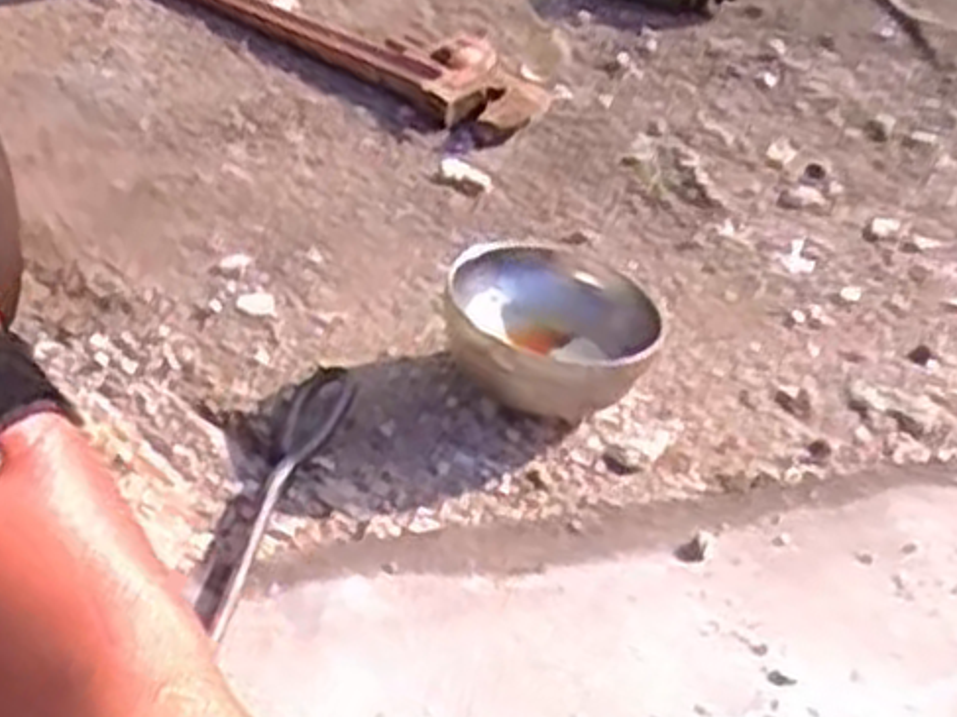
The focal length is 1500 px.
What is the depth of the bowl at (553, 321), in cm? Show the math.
Edge pixels: (445, 330), (665, 330)
Real size ≈ 13.8 cm
Apparent size = 665 - 445 = 220 px
Depth = focal length · real size / apparent size = 1500 · 13.8 / 220 = 94.1 cm
